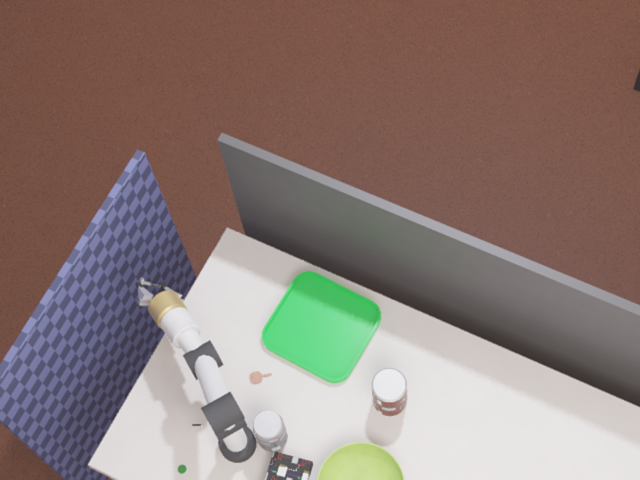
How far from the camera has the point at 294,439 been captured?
2477mm

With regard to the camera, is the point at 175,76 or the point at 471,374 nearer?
the point at 471,374

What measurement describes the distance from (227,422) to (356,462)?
1.197 feet

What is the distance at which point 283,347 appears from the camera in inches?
100.98

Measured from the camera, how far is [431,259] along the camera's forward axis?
2471 millimetres

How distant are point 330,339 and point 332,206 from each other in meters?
0.304

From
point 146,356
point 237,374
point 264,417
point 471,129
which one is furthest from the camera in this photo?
point 471,129

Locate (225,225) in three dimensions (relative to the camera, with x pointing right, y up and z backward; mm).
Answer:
(-284, 44, -3491)

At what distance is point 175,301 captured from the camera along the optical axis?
2.472 metres

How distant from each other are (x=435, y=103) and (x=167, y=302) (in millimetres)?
1454

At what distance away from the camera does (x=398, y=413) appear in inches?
97.47

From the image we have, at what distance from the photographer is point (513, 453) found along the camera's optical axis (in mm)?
2432

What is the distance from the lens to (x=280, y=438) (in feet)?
7.894

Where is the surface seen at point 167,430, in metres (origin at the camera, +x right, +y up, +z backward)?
(-0.329, -0.411, -2.505)

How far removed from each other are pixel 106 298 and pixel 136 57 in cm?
130.6

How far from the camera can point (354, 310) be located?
2591mm

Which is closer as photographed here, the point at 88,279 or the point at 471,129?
the point at 88,279
